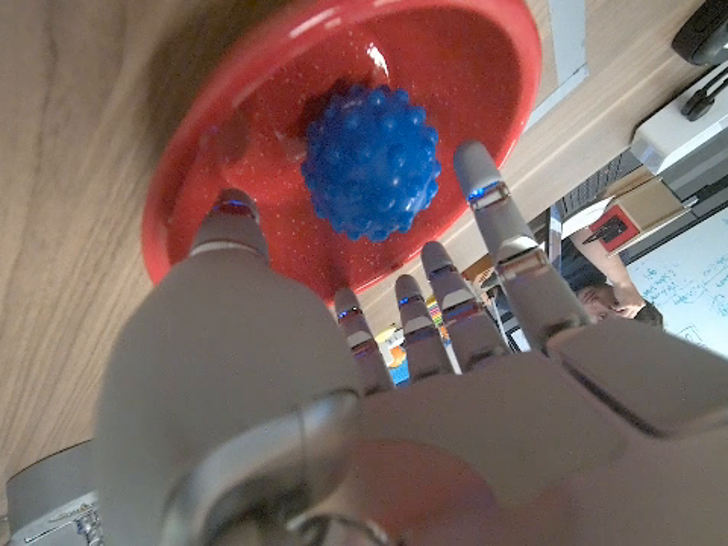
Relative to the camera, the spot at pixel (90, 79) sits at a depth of 4.1 in.
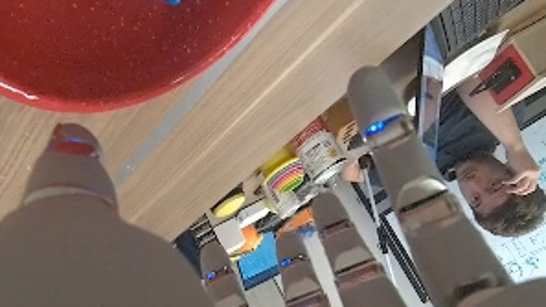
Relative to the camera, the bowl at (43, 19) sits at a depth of 7.5 in.
